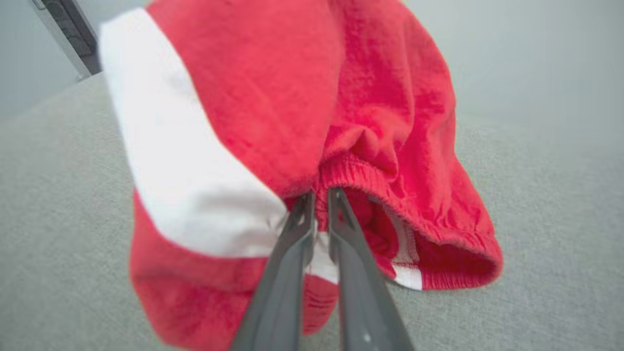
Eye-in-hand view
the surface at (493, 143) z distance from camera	266 mm
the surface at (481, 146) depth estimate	271 mm
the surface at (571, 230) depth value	199 mm
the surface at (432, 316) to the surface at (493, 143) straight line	211 mm
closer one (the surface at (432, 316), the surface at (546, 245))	The surface at (432, 316)
